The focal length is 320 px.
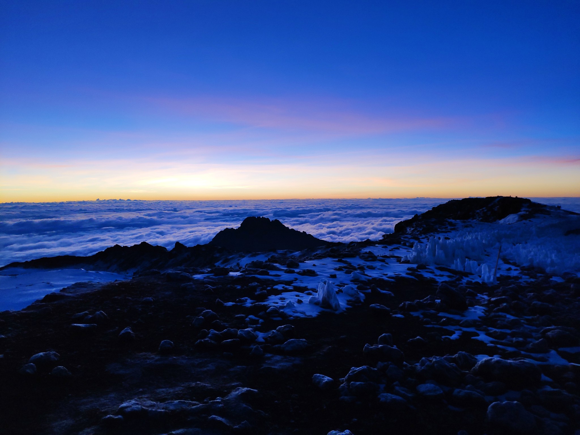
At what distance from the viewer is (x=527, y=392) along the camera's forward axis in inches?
154

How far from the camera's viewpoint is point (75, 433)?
311cm

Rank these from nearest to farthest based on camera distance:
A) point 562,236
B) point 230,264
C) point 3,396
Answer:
point 3,396 < point 562,236 < point 230,264

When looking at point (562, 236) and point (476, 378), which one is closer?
point (476, 378)

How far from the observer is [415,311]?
7.52 m

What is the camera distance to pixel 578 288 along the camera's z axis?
9.17m

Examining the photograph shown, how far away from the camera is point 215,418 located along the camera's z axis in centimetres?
329

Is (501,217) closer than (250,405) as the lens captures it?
No

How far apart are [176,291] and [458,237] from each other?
18603 millimetres

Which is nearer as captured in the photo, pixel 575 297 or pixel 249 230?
pixel 575 297

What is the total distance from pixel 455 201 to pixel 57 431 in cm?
4019

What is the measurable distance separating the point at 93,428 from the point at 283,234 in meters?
44.9

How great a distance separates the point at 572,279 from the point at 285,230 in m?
39.2

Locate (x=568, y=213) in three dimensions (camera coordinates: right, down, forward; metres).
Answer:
(23.41, -0.37, 26.95)

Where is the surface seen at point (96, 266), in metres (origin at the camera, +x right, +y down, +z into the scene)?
(-21.41, 5.47, 35.47)

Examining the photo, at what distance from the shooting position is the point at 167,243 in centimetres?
7181

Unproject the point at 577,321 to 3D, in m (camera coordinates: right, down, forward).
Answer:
(6.15, 2.22, 6.87)

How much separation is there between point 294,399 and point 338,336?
2.17 meters

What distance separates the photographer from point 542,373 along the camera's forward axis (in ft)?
15.1

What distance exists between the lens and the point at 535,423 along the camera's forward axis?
133 inches

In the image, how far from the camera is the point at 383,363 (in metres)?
4.59

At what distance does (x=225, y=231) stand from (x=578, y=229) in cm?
4084

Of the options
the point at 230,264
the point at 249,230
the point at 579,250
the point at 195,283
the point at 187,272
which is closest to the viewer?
the point at 195,283
